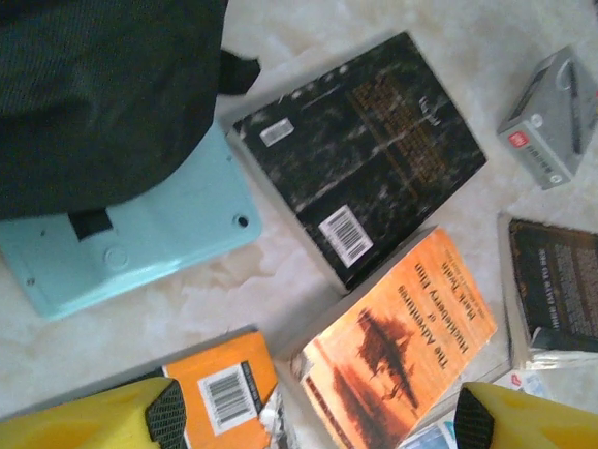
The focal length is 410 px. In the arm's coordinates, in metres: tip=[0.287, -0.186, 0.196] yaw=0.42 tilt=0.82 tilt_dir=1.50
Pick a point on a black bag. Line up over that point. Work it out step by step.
Black bag: pixel (106, 87)
Going straight down, the gripper lands at: (189, 370)
Offset right in the picture ≈ -0.058 m
Offset up in the picture ≈ 0.111 m
Picture right, in the arm's axes = (cos(yaw), sin(yaw)) = (cos(0.42), sin(0.42)) = (0.913, 0.408)
Picture up, in the arm's axes = (-sin(yaw), cos(yaw)) = (-0.408, 0.913)
Move = offset right × picture right + offset up × picture up = -0.058 × (0.913, 0.408) + 0.111 × (-0.408, 0.913) = (-0.098, 0.078) m
New position = tip + move = (0.287, -0.186) + (-0.098, 0.078) = (0.189, -0.108) m
Distance to move = √((-0.098)² + 0.078²) = 0.125 m
Already lined up (within 0.02 m)? 0.125 ≥ 0.02, so no
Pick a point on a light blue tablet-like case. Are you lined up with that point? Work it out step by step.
Light blue tablet-like case: pixel (193, 217)
Going straight down, the gripper lands at: (189, 370)
Offset right in the picture ≈ -0.007 m
Offset up in the picture ≈ 0.092 m
Picture right, in the arm's axes = (cos(yaw), sin(yaw)) = (cos(0.42), sin(0.42)) = (0.913, 0.408)
Picture up, in the arm's axes = (-sin(yaw), cos(yaw)) = (-0.408, 0.913)
Move = offset right × picture right + offset up × picture up = -0.007 × (0.913, 0.408) + 0.092 × (-0.408, 0.913) = (-0.044, 0.081) m
New position = tip + move = (0.287, -0.186) + (-0.044, 0.081) = (0.243, -0.105) m
Distance to move = √((-0.044)² + 0.081²) = 0.092 m
Lined up (within 0.02 m)? 0.092 ≥ 0.02, so no
